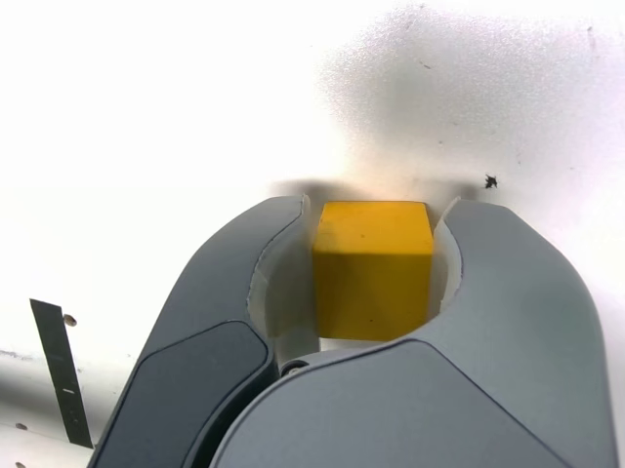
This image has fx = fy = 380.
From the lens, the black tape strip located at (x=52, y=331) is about 233 millimetres away.
